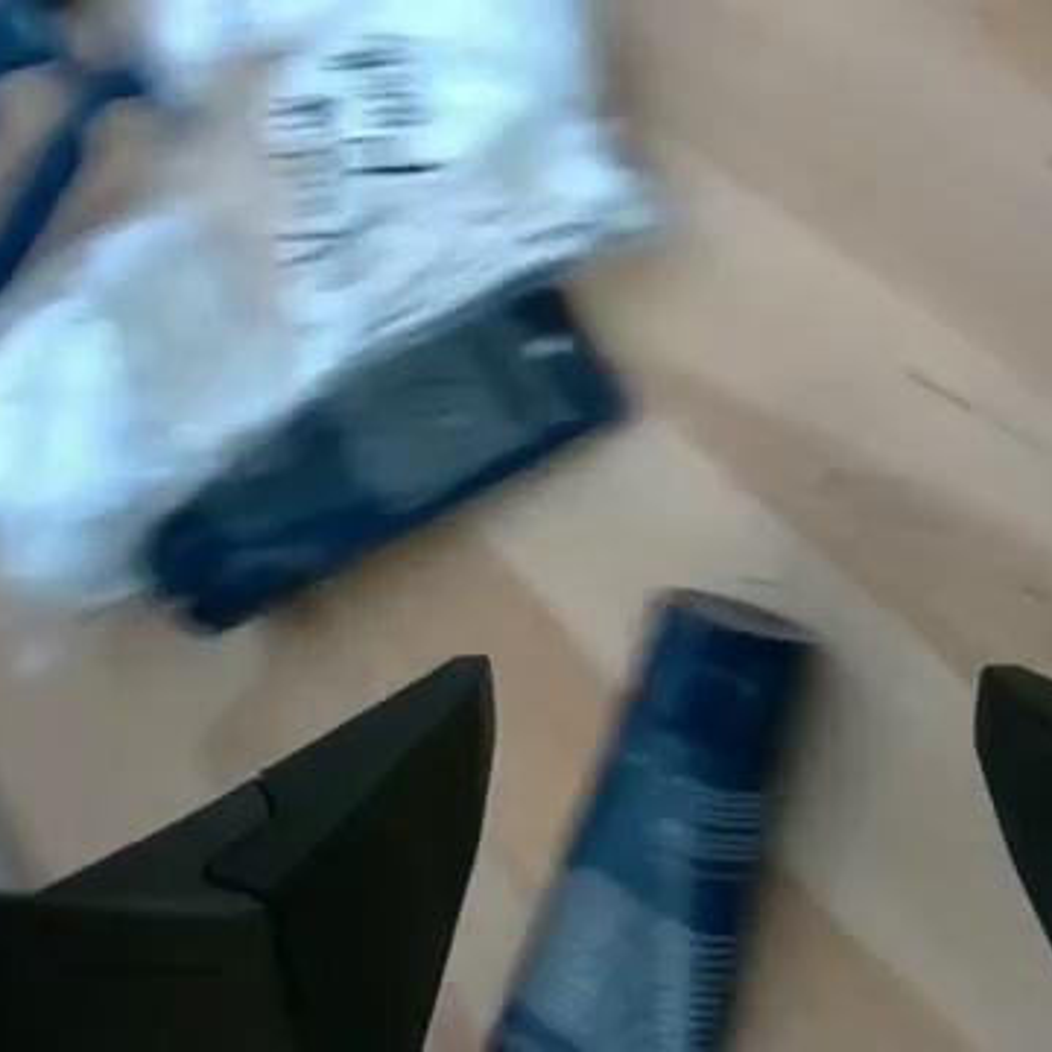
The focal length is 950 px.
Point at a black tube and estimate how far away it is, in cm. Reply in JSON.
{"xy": [658, 790], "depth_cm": 15.2}
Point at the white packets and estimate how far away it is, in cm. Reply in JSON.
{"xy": [293, 238], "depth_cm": 20.8}
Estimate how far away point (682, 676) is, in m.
0.152
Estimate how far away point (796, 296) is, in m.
0.184
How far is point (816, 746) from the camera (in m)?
0.169
